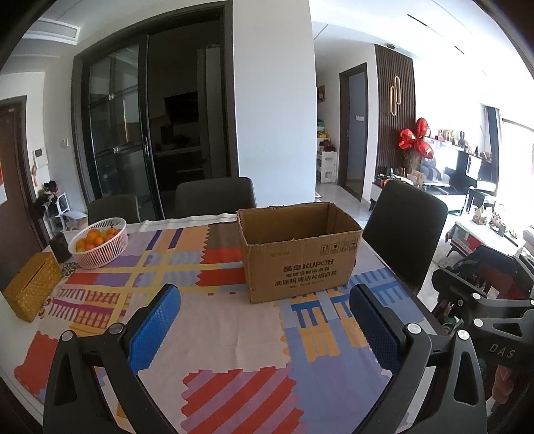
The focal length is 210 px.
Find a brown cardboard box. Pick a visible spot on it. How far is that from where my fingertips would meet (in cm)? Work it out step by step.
Where the fingertips would meet: pixel (264, 280), depth ~ 13.1 cm
Brown cardboard box: pixel (301, 249), depth ~ 35.4 cm
Ahead = object depth - fingertip depth = 35.4 - 13.1 = 22.3 cm
Right of the fingertips ~ 6.4 cm
Down from the fingertips ~ 0.5 cm
Total distance = sqrt(ahead**2 + right**2 + down**2) = sqrt(22.3**2 + 6.4**2 + 0.5**2) = 23.2 cm
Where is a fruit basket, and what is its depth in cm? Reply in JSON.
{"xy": [100, 255], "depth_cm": 49.3}
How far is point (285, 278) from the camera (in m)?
0.38
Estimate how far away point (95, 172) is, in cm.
140.2
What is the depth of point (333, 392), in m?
0.23
